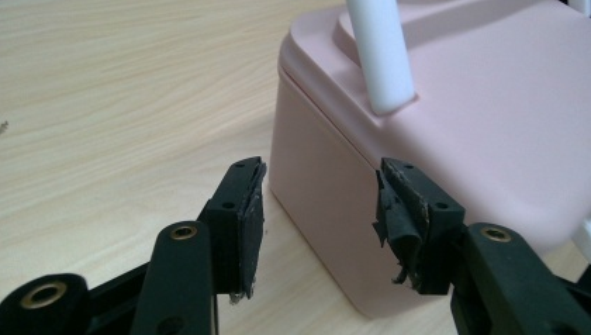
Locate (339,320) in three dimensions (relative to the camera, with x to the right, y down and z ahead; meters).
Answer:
(0.031, 0.108, 0.215)

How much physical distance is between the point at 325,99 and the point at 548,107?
0.11 metres

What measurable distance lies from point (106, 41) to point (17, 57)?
8.3cm

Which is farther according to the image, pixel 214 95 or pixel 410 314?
pixel 214 95

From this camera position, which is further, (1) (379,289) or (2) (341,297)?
(2) (341,297)

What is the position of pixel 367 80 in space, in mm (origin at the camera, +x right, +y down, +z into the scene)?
(32, -38, 134)

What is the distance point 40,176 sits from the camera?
0.795ft

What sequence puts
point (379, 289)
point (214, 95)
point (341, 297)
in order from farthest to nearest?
1. point (214, 95)
2. point (341, 297)
3. point (379, 289)

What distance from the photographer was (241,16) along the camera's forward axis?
0.42m

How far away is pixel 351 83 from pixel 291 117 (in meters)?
0.05

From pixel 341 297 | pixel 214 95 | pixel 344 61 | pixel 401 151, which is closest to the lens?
pixel 401 151

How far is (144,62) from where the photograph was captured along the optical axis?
1.104 ft

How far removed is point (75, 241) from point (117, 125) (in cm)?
11.2

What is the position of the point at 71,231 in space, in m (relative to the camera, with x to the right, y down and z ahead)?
(-0.164, 0.047, 0.222)

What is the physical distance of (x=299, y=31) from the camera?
0.17 m

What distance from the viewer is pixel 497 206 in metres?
0.10

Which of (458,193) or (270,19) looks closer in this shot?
(458,193)

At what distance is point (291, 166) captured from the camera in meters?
0.21

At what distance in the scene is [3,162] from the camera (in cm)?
24.4

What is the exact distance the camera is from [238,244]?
0.244 feet

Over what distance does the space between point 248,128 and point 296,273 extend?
0.15 metres

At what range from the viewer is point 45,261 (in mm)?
208

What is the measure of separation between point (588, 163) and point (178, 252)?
0.543 feet
